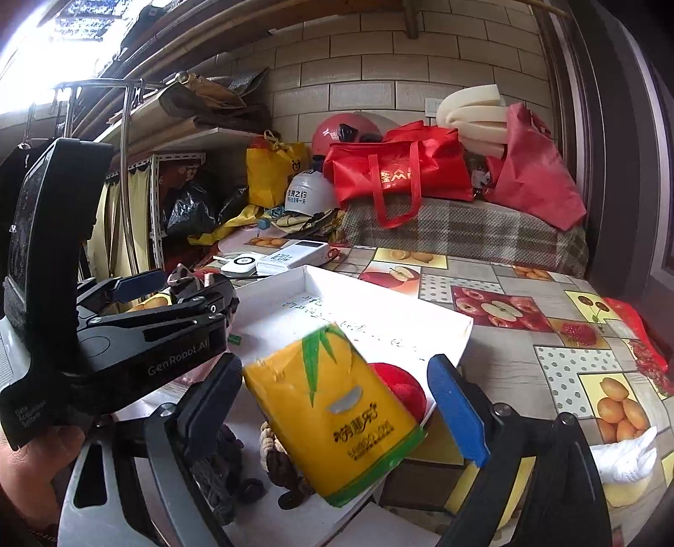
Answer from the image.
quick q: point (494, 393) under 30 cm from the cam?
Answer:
Yes
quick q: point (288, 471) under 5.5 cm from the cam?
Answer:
No
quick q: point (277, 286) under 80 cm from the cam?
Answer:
Yes
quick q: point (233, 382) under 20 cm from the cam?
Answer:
Yes
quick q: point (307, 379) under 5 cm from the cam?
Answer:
No
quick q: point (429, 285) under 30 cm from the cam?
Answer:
No
